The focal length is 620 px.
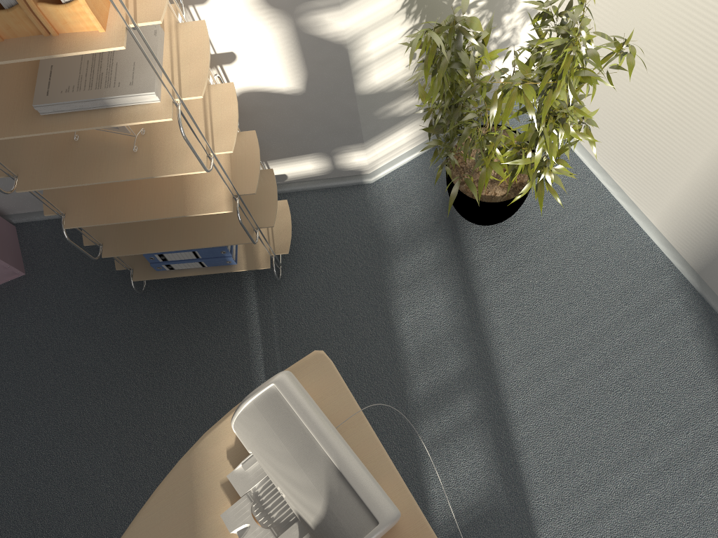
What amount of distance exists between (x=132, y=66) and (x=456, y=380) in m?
1.51

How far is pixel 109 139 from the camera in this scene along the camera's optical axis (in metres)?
1.78

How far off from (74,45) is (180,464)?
1010mm

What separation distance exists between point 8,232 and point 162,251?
3.05ft

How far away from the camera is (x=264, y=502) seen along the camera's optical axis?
1.52 m

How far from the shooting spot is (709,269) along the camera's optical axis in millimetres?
2245

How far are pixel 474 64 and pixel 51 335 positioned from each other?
1.97 meters

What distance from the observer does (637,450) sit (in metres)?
2.16

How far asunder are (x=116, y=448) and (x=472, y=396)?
1.35 meters

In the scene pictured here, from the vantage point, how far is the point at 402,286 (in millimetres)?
2458

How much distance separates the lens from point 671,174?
2.15 m

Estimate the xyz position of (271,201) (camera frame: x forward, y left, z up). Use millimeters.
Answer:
(2217, 314, 241)

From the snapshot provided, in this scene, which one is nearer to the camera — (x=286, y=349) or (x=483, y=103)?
(x=483, y=103)

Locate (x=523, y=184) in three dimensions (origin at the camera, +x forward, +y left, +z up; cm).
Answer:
(223, -59, 30)

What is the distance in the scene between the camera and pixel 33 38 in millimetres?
1273

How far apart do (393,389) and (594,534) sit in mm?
829

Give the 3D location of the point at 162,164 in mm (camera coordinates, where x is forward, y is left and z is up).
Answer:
(1726, 546, 291)

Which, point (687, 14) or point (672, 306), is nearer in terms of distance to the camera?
point (687, 14)

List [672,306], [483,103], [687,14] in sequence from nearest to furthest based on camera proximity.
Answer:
[687,14] < [483,103] < [672,306]

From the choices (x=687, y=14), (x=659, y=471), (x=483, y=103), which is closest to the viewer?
(x=687, y=14)

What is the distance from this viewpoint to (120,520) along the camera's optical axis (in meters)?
2.25

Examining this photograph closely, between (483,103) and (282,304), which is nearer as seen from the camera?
(483,103)

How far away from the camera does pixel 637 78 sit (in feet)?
6.70
